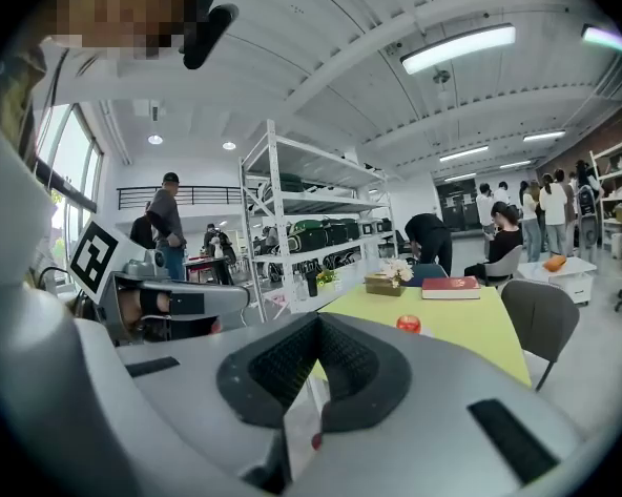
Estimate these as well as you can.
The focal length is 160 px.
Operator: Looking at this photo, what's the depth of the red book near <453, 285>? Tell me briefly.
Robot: 1.9 feet from the camera.
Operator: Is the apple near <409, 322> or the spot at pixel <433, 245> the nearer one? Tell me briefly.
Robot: The apple near <409, 322>, I think.
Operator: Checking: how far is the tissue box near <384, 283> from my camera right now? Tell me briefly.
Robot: Roughly 2.6 feet.
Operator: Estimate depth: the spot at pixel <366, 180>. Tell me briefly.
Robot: About 7.1 feet from the camera.
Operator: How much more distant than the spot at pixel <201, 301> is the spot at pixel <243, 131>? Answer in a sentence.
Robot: It's 12.6 feet deeper.
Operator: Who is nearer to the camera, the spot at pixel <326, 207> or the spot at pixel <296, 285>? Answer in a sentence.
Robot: The spot at pixel <296, 285> is nearer.
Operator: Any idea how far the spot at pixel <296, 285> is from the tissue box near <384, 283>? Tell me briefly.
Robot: Close to 2.0 feet.
